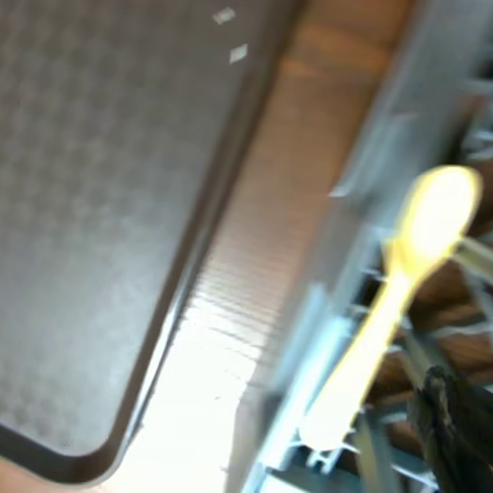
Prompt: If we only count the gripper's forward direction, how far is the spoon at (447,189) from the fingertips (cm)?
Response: Close to 11.4 centimetres.

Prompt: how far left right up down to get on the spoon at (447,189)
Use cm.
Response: The move is 11.0 centimetres to the right and 1.3 centimetres up.

